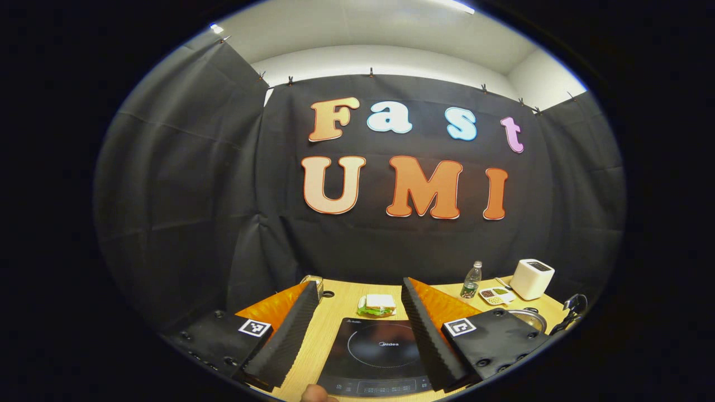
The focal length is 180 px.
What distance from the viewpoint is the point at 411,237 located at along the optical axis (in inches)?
29.44

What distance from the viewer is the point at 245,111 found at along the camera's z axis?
24.97 inches

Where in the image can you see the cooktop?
[380,358]

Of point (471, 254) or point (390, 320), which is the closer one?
point (390, 320)

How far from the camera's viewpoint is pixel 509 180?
61.7cm

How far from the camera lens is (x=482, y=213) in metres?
0.661

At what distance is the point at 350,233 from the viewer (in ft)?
2.556

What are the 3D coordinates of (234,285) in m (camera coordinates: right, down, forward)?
(-0.538, 0.414, 0.569)

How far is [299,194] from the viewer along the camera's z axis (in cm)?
78.3

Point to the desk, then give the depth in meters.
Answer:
(340, 296), 0.645 meters

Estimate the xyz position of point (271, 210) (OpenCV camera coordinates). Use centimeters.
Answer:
(-40.6, 4.0, 77.6)

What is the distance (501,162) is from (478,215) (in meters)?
0.325

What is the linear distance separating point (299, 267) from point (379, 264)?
40.9 centimetres

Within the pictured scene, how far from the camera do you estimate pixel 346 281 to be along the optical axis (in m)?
0.802

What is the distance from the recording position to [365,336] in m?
0.373

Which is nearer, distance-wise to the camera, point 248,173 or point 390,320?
point 390,320

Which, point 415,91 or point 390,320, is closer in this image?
point 390,320

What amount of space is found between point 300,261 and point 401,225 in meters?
0.528

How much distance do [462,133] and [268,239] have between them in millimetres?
1105
